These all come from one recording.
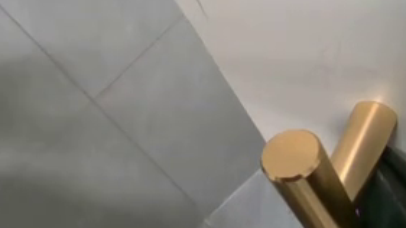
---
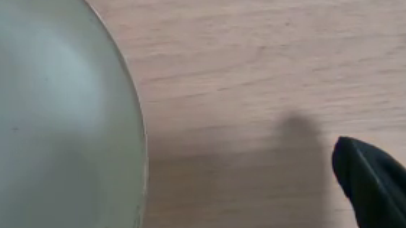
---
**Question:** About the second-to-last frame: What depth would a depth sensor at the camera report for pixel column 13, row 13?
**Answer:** 0.55m

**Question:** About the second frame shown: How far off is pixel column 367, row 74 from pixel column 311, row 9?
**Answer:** 0.03m

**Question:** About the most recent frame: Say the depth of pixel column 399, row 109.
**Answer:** 0.16m

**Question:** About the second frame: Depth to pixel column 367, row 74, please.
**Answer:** 0.17m

